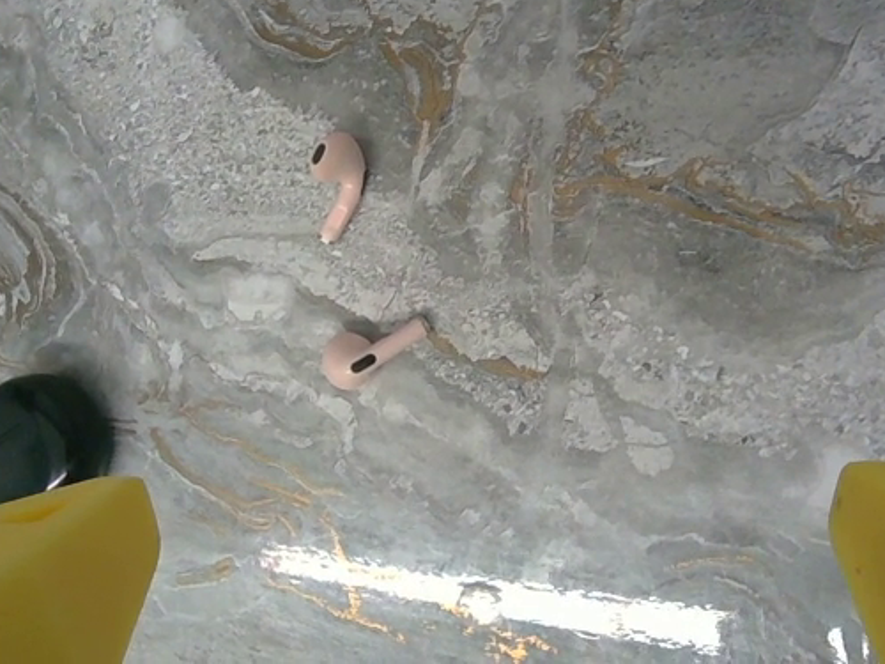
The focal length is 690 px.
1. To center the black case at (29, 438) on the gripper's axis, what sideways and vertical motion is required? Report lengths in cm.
14.7 centimeters left, 8.0 centimeters down
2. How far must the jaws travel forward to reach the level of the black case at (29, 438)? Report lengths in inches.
3.9 inches
